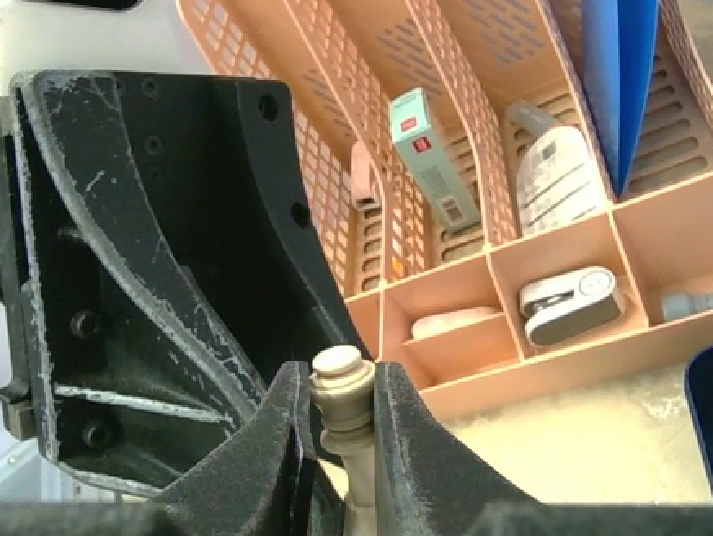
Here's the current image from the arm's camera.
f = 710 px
Prompt: The surface at [227, 100] is it farther from camera than the surface at [462, 507]?
Response: Yes.

Prompt: How far is the surface at [255, 41] from where the picture was taken? Reply in plain English.
Response: The distance between the lens and the surface at [255, 41] is 628 mm.

Prompt: The surface at [87, 468] closer than the surface at [460, 404]?
Response: Yes.

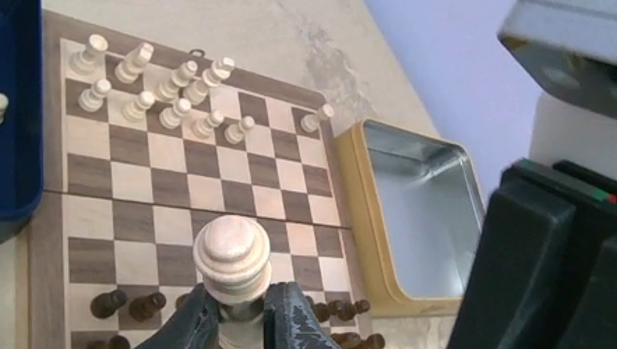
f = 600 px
Prompt: The surface at [258, 120] is it farther from camera than the surface at [482, 143]?
Response: No.

Prompt: How far is the surface at [177, 59] from where the picture was taken? Reply in plain English.
Response: The distance between the lens and the surface at [177, 59] is 496 mm.

Prompt: The surface at [78, 159] closer than the surface at [606, 232]?
Response: No.

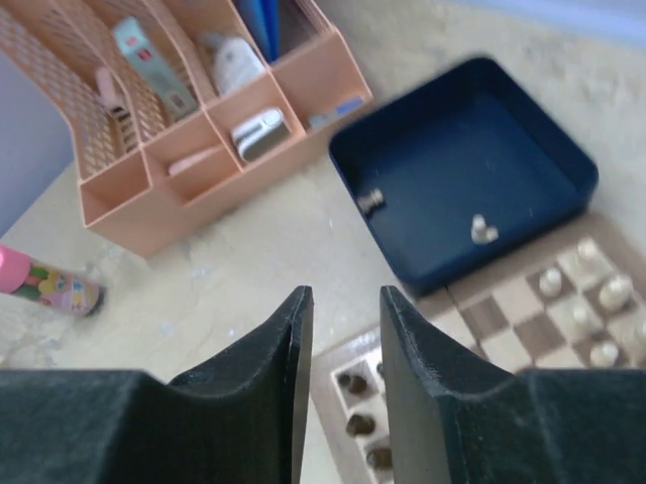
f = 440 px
Prompt: The surface at [275, 110] is it farther from camera than the surface at [501, 271]?
Response: Yes.

Prompt: How far is the surface at [62, 76] from where the picture was taken? Reply in plain English.
Response: The distance between the lens and the surface at [62, 76] is 590 mm.

Prompt: The surface at [481, 211] closer than the surface at [221, 151]?
Response: Yes.

